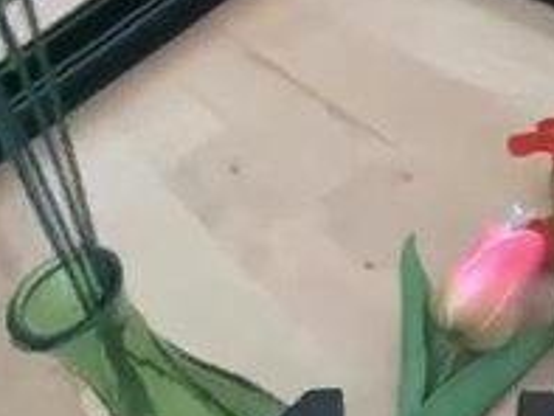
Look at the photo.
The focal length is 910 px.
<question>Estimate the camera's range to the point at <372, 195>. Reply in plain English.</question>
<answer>42.8 cm from the camera.</answer>
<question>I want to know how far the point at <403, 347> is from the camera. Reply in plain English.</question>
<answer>Estimated at 34.1 cm.</answer>
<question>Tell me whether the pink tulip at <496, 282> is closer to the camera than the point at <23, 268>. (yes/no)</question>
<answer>yes</answer>
